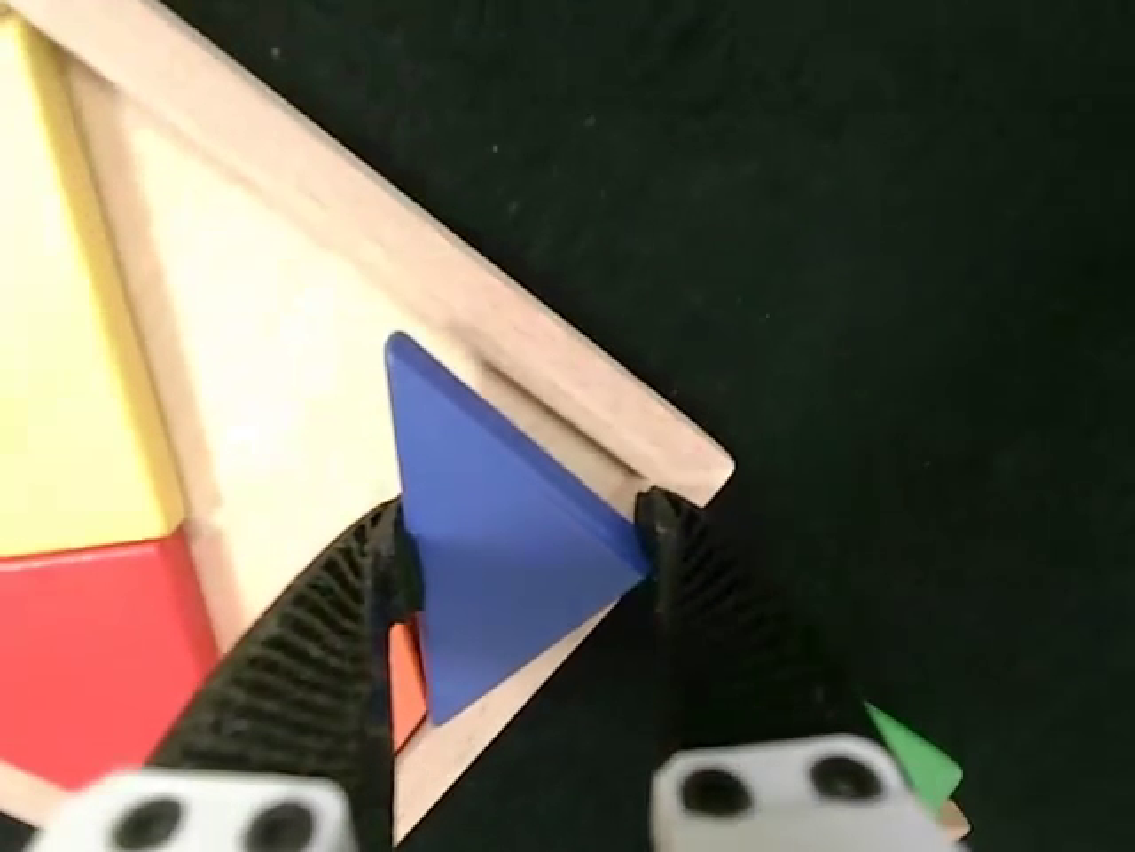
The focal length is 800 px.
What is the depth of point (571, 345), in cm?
11.5
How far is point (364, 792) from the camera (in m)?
0.077
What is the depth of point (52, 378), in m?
0.111
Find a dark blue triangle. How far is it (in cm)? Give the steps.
Position in the image: (525, 554)
Opposite edges: (408, 530), (607, 504)
Size in the image = sqrt((607 - 408)^2 + (530 - 504)^2) = 201 px
True size ≈ 2.8 cm
Depth = focal length * true size / size in the image = 800 * 2.8 / 201 = 11.1 cm
